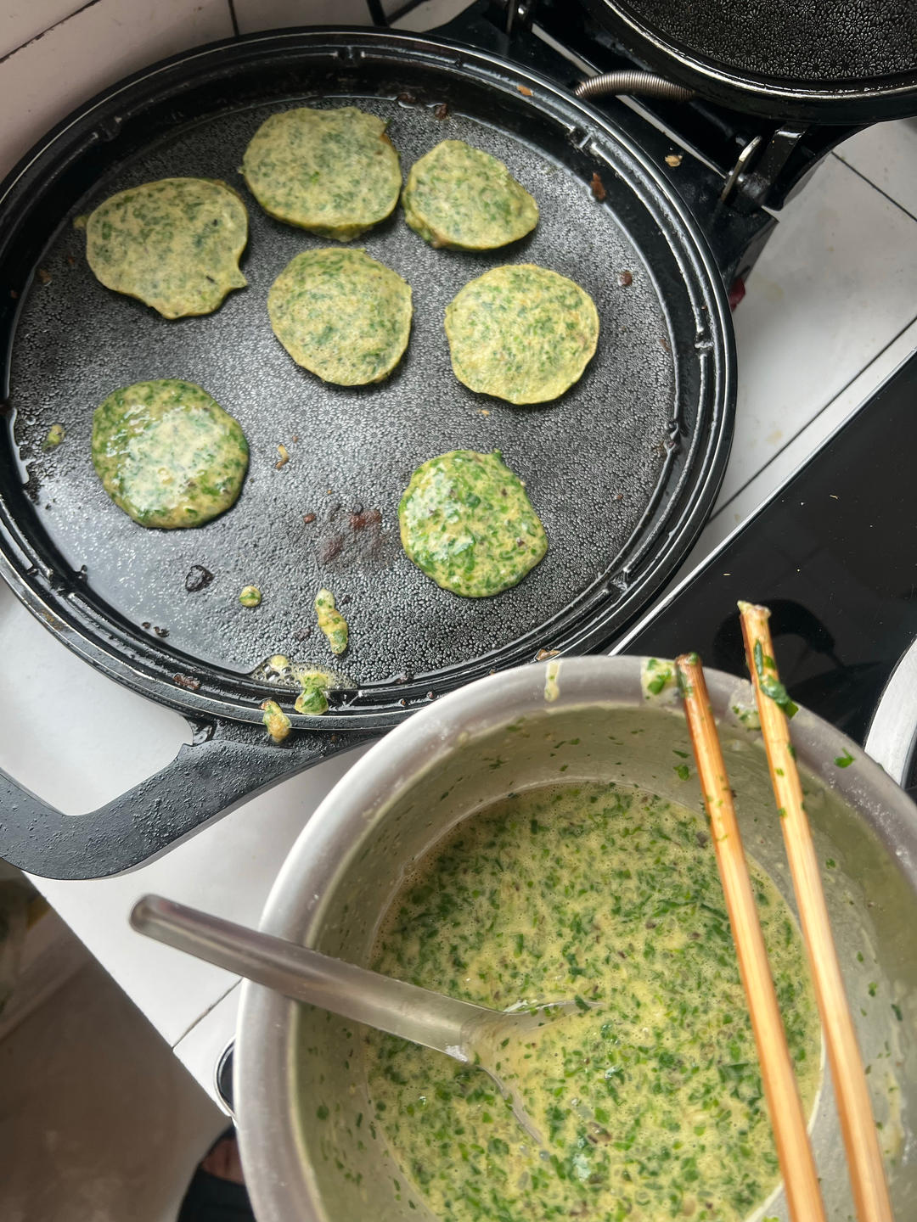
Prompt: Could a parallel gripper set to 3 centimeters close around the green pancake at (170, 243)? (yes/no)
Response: no

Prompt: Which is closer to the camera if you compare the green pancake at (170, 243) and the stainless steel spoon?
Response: the stainless steel spoon

